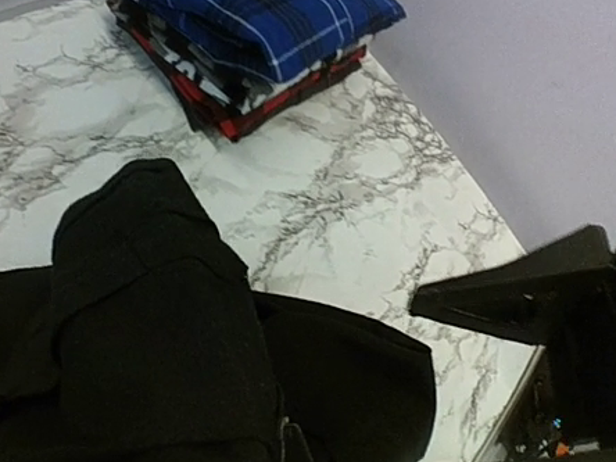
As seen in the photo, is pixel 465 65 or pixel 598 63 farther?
pixel 465 65

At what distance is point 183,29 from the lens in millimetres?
394

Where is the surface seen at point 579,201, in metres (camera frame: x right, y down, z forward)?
(0.398, -0.037, 0.608)

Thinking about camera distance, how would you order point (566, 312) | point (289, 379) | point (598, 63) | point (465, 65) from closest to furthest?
point (566, 312)
point (289, 379)
point (598, 63)
point (465, 65)

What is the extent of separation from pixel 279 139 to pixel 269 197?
0.08 m

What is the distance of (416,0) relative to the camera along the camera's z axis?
634mm

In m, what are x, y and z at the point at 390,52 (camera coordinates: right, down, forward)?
(0.134, -0.279, 0.693)

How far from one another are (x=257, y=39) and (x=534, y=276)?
11.03 inches

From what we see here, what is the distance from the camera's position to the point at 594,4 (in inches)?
18.37

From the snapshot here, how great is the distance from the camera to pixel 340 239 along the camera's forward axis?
0.50 m

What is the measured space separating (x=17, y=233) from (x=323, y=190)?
316 millimetres

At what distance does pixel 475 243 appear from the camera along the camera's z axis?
60.5 cm

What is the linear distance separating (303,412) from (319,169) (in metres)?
0.28

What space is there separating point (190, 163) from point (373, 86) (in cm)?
31.2

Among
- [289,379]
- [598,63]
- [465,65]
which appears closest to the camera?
[289,379]

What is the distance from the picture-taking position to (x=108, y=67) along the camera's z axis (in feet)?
1.46

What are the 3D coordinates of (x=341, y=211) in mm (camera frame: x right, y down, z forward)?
(37, -21, 515)

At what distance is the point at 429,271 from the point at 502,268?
0.39 meters

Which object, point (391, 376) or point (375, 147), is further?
point (375, 147)

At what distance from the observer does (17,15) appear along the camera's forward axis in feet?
1.34

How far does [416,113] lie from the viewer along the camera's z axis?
2.152 ft

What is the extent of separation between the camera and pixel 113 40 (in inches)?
18.06

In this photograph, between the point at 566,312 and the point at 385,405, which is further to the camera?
the point at 385,405
